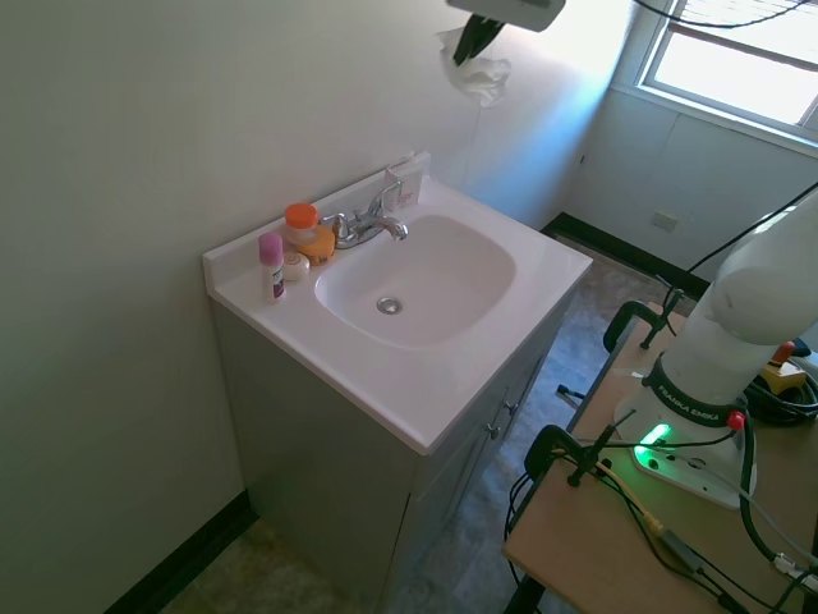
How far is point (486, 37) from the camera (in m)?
0.78
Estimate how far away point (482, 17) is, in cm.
74.2
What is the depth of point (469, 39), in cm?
77.3
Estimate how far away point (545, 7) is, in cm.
75.6
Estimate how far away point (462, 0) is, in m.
0.69
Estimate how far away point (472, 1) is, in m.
0.70
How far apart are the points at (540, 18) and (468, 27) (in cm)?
11.0
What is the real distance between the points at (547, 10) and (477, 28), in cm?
11.0
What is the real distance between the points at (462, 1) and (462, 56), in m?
0.11
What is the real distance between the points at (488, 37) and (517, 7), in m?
0.06
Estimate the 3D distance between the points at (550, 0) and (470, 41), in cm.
12.6
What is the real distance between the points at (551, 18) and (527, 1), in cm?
5.9
